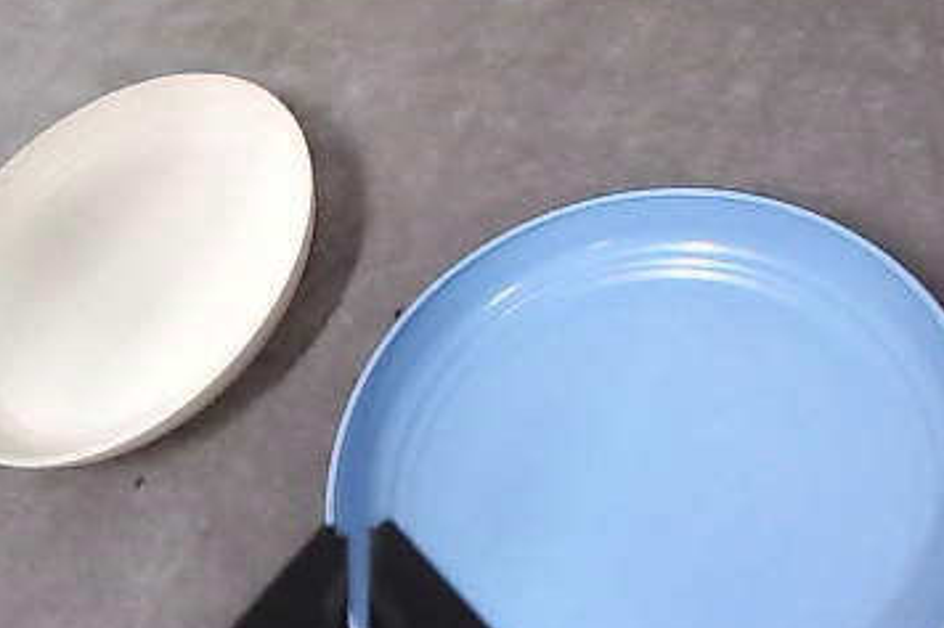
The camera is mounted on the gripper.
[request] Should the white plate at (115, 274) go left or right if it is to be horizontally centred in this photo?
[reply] right
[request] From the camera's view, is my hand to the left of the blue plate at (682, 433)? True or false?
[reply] True.
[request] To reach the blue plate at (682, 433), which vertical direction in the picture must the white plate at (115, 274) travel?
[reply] down
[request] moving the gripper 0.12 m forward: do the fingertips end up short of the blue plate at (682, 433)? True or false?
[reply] True.
